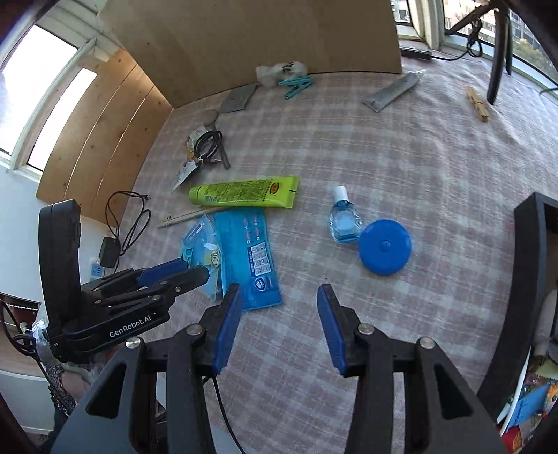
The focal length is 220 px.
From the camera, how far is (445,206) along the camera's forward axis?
0.160 m

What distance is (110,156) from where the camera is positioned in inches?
15.07

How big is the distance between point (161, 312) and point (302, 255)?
141mm

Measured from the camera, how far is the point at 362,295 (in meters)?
0.179

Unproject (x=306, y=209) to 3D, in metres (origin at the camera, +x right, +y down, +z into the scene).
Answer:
(0.028, -0.025, 0.226)

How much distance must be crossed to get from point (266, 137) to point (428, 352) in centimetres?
29.4

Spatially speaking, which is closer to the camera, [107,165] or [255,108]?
[255,108]

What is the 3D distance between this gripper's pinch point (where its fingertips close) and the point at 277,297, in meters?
0.088

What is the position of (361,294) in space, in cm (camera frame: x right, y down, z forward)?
(7.4, 5.6, 18.0)

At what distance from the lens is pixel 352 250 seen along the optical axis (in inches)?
7.63

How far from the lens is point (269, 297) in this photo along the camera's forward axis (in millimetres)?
215

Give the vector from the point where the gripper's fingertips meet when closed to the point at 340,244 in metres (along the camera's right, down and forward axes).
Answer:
(0.057, -0.025, 0.071)

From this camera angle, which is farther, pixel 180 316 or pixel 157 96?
pixel 157 96

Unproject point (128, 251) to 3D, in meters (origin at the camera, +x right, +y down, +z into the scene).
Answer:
(-0.325, 0.040, 0.379)

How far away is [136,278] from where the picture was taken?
179 mm

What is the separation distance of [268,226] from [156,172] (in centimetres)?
32.6

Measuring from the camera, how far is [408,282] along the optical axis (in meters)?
0.163

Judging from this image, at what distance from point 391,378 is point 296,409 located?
0.189 m

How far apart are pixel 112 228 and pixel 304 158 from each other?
1.601ft

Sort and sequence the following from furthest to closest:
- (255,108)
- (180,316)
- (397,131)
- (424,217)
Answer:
(255,108), (180,316), (397,131), (424,217)

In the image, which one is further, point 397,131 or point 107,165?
point 107,165

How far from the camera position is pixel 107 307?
12.0 cm

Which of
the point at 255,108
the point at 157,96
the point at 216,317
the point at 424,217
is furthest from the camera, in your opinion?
the point at 157,96

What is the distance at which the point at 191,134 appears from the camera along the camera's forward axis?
13.48 inches

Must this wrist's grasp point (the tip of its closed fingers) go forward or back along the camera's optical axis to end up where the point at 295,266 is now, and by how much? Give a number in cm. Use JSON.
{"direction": "forward", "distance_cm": 8.6}

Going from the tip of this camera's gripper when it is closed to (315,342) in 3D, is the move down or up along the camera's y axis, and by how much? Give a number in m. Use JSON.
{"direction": "down", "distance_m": 0.069}

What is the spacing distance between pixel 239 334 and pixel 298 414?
0.116 m
